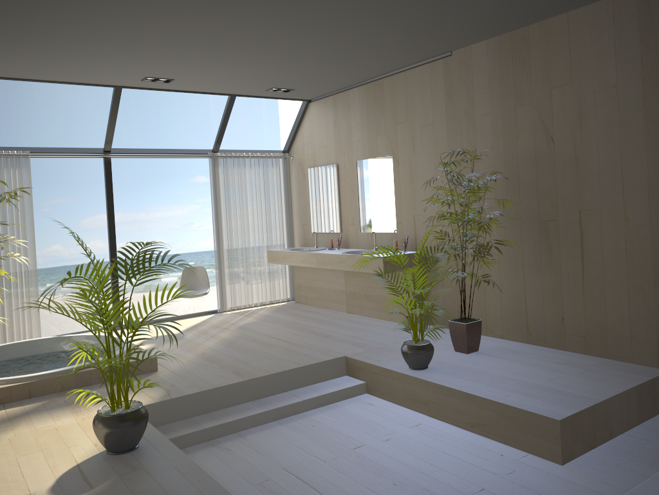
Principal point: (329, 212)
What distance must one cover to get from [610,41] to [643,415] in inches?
106

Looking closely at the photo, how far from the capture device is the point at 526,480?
315 centimetres

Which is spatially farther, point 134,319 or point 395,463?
point 134,319

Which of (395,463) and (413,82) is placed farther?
(413,82)

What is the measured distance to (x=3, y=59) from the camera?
498 cm

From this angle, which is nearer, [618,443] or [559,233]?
[618,443]

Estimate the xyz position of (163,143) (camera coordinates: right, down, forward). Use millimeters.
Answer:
(-5002, -2097, 17131)

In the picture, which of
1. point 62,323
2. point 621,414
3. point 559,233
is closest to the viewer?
point 621,414

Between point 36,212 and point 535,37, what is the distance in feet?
47.7

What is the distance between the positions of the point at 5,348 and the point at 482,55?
5339 mm

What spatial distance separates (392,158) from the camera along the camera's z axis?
20.9 ft

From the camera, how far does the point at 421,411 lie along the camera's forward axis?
4235mm

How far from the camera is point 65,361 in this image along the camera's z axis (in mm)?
5297

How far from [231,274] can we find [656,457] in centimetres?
534

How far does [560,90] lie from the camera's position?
4.65m

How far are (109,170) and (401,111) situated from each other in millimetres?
3496

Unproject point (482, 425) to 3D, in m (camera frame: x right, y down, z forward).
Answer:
(1.01, 1.40, 3.76)

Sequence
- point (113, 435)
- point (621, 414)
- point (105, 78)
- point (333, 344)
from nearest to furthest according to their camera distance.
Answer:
point (113, 435) → point (621, 414) → point (333, 344) → point (105, 78)

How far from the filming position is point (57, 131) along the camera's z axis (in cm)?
1587

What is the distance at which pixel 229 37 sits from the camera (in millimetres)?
4708

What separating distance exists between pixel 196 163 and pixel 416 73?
12.5m

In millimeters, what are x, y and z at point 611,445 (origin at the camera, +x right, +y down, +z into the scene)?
(1747, 1433, 3526)

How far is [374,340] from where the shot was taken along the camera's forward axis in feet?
18.0
